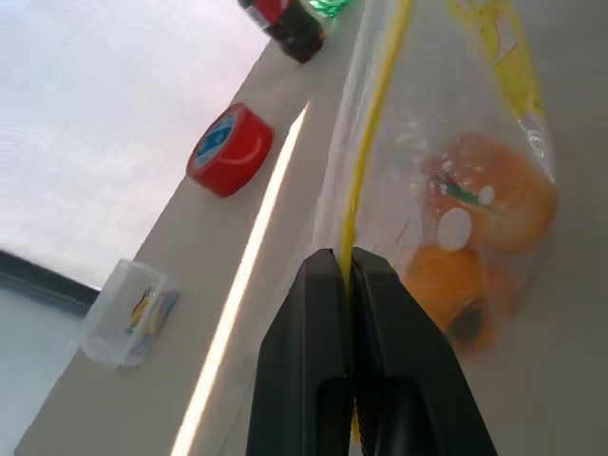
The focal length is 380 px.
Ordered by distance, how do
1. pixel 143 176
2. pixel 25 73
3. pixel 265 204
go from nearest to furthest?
pixel 265 204 → pixel 25 73 → pixel 143 176

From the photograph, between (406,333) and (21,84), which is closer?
(406,333)

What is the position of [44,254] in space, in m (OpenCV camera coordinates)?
(-0.508, 0.044, 0.735)

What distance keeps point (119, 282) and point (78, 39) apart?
51.2 centimetres

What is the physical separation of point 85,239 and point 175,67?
0.406 metres

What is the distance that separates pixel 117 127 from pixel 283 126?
1.559 feet

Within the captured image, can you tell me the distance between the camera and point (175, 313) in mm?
399

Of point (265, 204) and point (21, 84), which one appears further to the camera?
point (21, 84)

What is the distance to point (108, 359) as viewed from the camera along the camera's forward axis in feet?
1.285

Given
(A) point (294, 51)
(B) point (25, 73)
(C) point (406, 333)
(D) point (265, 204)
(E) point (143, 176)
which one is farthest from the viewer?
(E) point (143, 176)

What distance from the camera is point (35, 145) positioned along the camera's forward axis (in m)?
0.695

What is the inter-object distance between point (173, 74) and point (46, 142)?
283 millimetres

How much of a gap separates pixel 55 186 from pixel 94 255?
0.504ft

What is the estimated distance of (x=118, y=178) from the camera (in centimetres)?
78.2

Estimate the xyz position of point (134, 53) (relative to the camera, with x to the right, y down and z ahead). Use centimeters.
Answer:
(-34.0, -35.7, 75.3)

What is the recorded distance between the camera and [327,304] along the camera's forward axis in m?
0.071

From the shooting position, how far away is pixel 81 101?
719 millimetres

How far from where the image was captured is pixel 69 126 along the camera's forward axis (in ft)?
2.354

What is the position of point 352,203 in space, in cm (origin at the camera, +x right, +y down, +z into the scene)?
(1.1, -0.6, 8.9)

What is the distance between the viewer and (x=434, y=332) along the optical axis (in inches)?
2.61

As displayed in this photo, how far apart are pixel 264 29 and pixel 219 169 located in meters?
0.202

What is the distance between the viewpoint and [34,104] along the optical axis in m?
0.680

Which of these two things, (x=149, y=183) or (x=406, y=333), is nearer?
(x=406, y=333)
